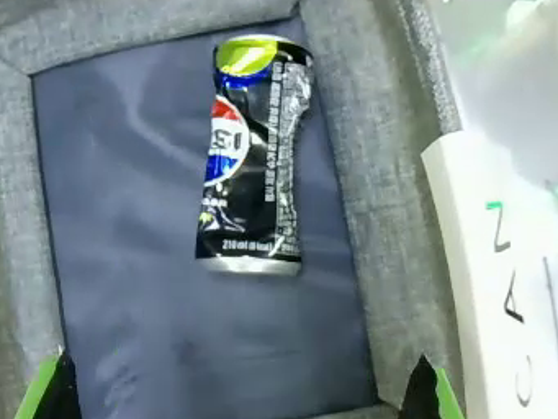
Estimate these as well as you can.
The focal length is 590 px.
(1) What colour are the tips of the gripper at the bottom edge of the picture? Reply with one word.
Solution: Green
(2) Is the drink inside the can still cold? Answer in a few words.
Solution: Can't tell from a photo.
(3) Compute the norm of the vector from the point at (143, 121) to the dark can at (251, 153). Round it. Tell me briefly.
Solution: It comes to 0.08 m.
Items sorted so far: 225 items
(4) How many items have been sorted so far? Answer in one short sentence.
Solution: So far, 225 items have been sorted.
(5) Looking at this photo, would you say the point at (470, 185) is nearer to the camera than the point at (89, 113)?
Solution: Yes.
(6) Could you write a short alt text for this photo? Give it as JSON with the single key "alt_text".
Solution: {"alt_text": "A dented drink can lying inside a fabric-lined container, seen from above"}
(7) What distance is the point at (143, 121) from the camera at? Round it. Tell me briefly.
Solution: Maybe 0.31 m.
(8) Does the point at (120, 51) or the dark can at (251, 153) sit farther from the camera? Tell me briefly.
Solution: The point at (120, 51) is further.
